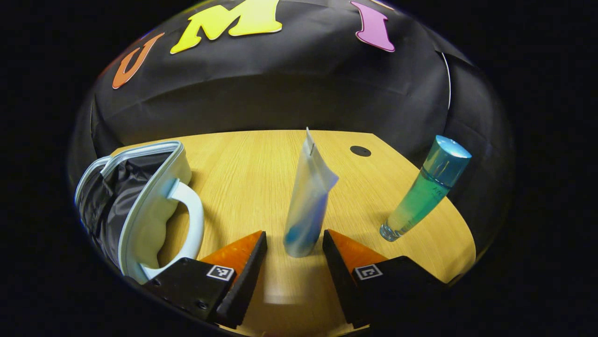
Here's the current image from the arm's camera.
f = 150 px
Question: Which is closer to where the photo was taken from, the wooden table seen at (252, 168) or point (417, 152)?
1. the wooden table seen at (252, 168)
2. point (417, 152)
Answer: 1

